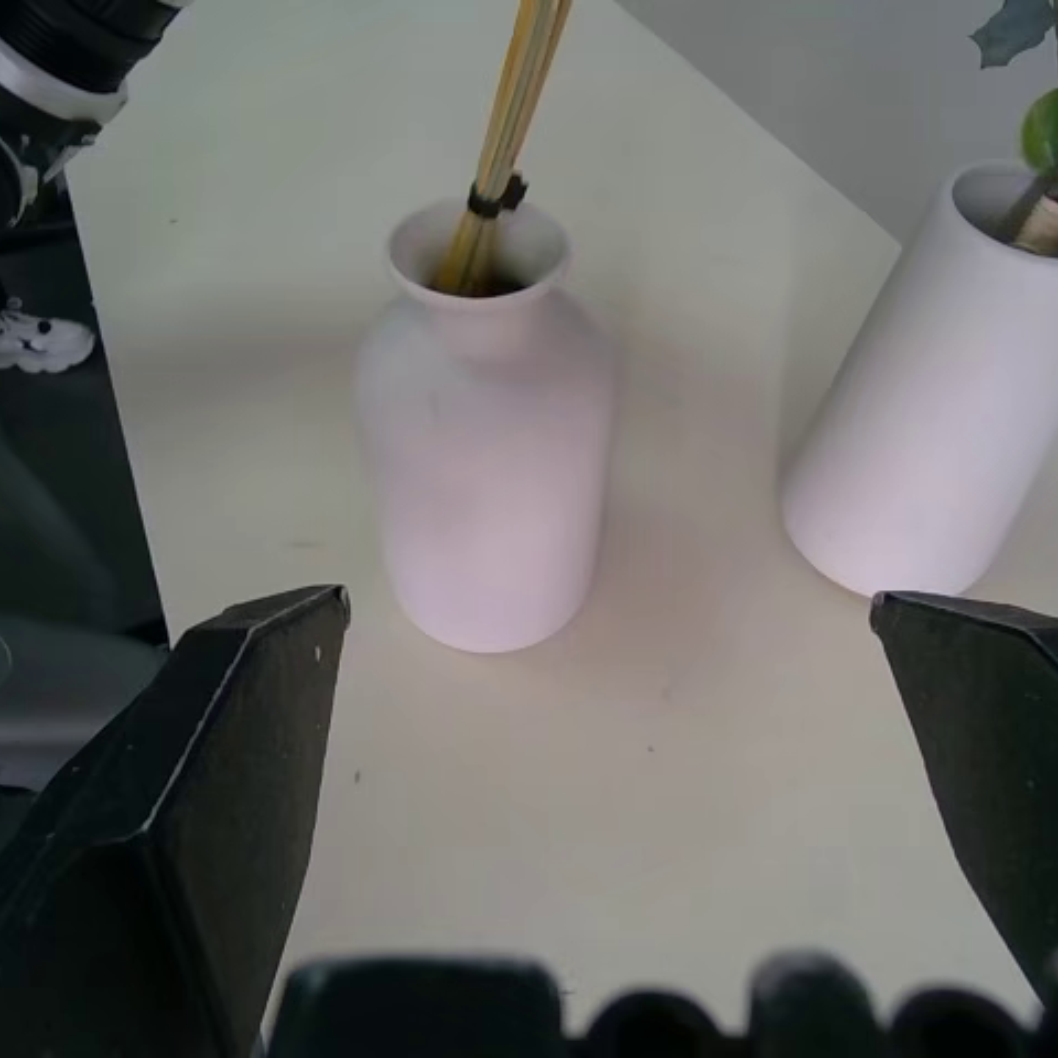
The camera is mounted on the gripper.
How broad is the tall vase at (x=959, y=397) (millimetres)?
66 millimetres.
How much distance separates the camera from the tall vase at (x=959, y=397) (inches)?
10.0 inches.
